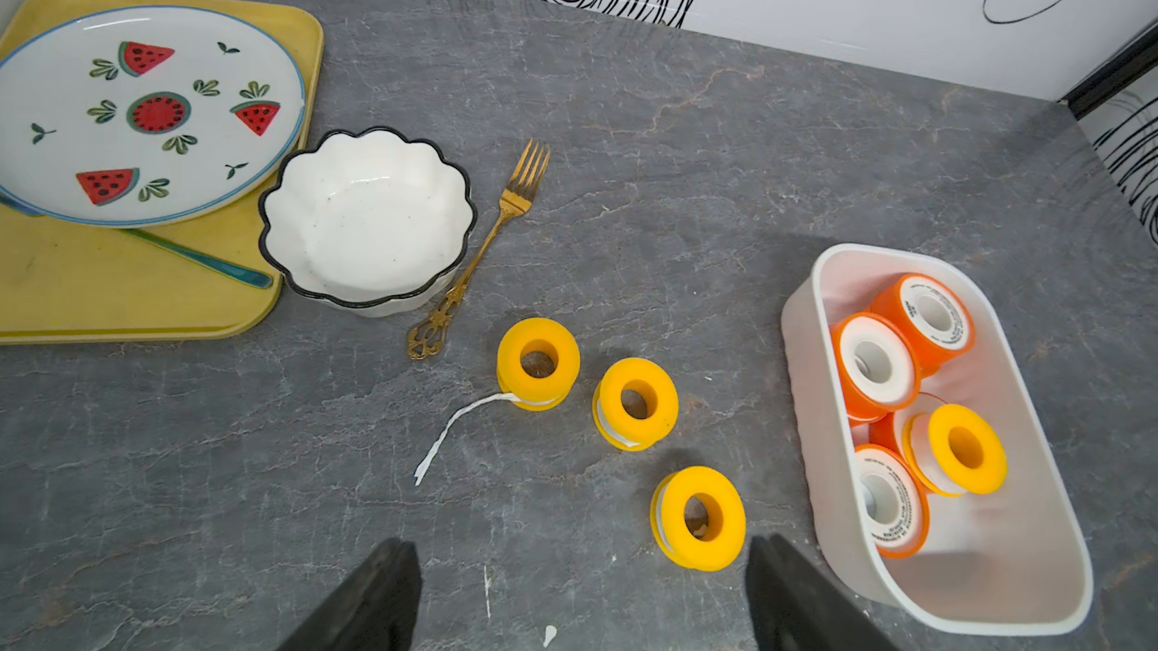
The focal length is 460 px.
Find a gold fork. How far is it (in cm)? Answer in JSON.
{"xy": [519, 194], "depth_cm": 40.2}
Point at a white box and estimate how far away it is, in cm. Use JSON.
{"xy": [997, 577], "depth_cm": 32.7}
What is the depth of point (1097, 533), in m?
0.377
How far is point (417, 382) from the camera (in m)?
0.321
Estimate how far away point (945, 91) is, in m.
0.610
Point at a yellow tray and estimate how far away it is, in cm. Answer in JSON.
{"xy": [37, 262], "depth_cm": 30.3}
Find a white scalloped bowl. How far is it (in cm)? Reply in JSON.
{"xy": [369, 213], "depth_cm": 35.8}
